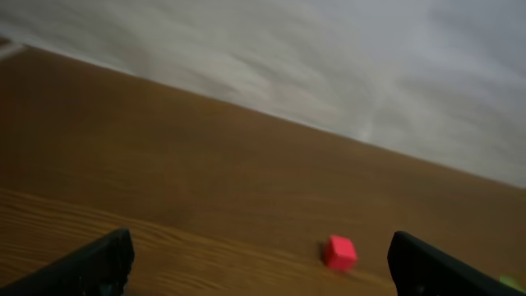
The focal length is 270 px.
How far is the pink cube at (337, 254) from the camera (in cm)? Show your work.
Physical size ≈ 4.2 cm
Edges: (326, 266), (351, 241)
Apparent size = √((351 − 326)² + (266 − 241)²) = 35 px
Distance = focal length × physical size / apparent size = 270 × 4.2 / 35 = 32.4 cm
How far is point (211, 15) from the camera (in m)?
0.543
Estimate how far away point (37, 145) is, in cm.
34.5
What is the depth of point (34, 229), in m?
0.252
